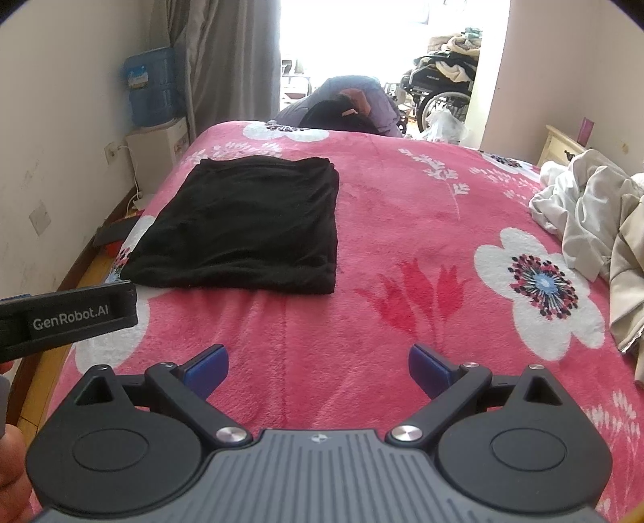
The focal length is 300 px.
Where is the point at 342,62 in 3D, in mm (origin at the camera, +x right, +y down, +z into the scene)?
(143, -1605, 1836)

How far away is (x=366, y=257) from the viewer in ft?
1.085

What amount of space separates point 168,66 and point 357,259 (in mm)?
1290

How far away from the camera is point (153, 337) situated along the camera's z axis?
0.233 metres

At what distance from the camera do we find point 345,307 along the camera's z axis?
0.276 meters

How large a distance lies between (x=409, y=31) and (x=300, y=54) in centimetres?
104.7

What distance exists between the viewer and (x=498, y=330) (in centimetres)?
26.8

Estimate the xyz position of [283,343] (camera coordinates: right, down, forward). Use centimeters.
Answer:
(-3.4, 5.8, 24.3)

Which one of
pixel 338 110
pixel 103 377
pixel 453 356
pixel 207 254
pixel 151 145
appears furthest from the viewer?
pixel 151 145

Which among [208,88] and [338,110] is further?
[208,88]

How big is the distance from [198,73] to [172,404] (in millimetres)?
1554

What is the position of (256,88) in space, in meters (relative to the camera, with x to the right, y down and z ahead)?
(-0.320, -0.897, 1.207)

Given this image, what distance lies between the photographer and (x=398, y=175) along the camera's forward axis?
48.4 cm

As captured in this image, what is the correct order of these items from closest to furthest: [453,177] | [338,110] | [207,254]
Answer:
[207,254], [453,177], [338,110]

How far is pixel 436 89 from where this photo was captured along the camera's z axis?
5.258 ft

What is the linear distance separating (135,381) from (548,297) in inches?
16.55

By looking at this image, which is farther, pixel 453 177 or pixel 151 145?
pixel 151 145

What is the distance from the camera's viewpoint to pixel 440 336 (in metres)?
0.261

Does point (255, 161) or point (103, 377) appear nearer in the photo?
point (103, 377)

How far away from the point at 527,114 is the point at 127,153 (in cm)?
212.5

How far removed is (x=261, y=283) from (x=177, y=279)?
89 mm

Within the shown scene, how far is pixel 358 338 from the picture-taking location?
25.3 cm

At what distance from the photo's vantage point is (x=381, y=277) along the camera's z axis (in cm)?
31.0
